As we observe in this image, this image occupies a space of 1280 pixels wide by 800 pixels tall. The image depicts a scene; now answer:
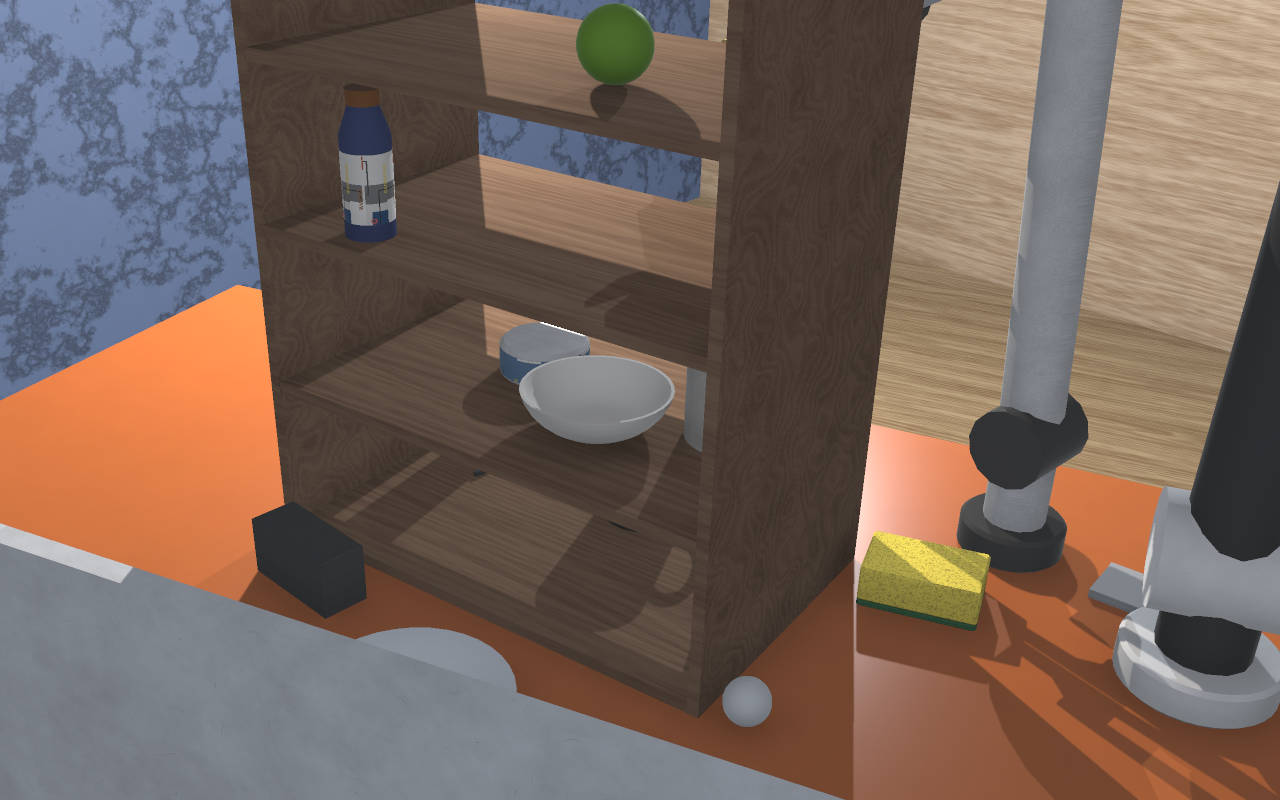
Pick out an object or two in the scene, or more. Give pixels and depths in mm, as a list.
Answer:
- block (309,559): 1131 mm
- can (537,348): 1199 mm

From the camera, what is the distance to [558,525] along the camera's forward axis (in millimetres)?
1277

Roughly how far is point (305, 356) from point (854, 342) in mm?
510

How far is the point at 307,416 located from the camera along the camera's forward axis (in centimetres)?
124.2

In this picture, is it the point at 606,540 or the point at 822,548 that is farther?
the point at 606,540

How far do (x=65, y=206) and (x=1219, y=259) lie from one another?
319.6 centimetres

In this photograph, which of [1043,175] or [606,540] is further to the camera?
[606,540]

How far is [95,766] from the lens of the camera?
3.418 ft

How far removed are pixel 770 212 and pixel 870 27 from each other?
17.3 centimetres

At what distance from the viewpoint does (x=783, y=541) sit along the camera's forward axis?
1.093 m

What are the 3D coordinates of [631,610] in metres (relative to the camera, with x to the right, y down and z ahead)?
(-0.008, 0.188, 1.154)

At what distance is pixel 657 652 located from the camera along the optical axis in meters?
1.101

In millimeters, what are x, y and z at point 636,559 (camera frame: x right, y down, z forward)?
(-3, 151, 1227)

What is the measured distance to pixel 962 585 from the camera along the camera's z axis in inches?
45.40

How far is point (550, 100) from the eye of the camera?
93.3 centimetres

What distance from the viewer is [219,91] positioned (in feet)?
11.108

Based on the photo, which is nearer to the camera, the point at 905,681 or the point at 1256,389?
the point at 1256,389

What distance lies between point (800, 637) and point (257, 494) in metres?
0.579
